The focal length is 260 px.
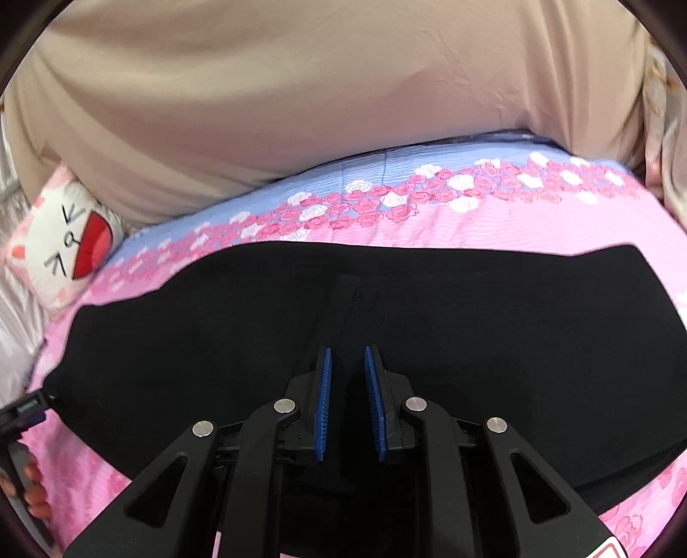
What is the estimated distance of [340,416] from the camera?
0.123 m

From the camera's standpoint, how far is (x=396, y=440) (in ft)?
0.218

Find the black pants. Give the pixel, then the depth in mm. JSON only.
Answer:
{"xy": [430, 344], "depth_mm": 140}

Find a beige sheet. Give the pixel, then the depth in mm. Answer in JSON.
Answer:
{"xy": [322, 107], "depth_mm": 300}

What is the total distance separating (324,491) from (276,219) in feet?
1.090

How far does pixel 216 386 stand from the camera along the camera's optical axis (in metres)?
0.152

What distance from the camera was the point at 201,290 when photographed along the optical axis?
21.8cm

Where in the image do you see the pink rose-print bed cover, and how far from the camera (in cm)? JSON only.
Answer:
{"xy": [537, 223], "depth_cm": 21.2}

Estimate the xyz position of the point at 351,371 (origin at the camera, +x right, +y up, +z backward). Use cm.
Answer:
(0.4, -4.6, -14.0)

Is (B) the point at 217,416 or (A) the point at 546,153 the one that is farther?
(A) the point at 546,153

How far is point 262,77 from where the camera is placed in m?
0.252

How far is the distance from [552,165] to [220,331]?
19.19 inches

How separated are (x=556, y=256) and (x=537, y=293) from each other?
0.146ft

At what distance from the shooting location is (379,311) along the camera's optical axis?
0.535ft

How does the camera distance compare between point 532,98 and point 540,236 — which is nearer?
point 540,236

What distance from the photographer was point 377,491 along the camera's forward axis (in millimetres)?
93

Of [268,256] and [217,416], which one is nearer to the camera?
[217,416]

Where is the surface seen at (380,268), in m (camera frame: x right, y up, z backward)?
(0.025, 0.013, -0.186)

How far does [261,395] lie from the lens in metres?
0.143

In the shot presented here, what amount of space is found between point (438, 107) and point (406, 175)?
119mm
